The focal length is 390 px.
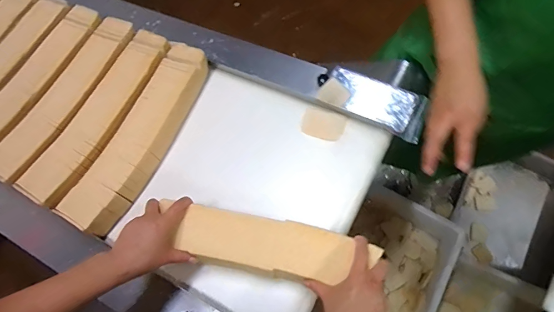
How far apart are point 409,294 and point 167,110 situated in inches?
37.08

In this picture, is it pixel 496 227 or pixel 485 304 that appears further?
pixel 496 227

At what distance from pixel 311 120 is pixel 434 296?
80.7cm

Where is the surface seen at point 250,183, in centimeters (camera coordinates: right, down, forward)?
(-4.9, 5.0, 70.3)

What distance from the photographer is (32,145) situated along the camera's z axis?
0.749 m

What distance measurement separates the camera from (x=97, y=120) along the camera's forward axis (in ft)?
2.371

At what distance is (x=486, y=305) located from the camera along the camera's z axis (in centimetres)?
131.0

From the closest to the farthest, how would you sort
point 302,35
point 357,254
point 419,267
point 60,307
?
1. point 60,307
2. point 357,254
3. point 419,267
4. point 302,35

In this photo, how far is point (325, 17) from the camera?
6.929 ft

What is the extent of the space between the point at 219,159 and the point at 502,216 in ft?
4.655

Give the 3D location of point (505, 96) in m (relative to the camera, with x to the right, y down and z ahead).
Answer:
(0.344, -0.090, 0.582)

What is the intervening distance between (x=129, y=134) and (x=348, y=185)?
1.324 ft

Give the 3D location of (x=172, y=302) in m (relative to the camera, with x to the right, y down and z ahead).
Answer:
(-0.165, 0.233, 0.617)

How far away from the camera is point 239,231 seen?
594mm

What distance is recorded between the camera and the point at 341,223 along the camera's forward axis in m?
0.660

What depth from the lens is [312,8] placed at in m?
2.073

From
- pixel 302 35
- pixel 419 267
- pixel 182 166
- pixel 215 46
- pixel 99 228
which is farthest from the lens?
pixel 302 35

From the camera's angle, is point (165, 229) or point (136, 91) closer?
point (165, 229)

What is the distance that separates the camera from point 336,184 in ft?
2.240

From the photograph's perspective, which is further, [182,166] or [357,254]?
[182,166]

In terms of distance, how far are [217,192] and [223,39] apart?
345 mm

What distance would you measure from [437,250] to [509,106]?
79.3 cm

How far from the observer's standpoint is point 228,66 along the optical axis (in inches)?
31.53
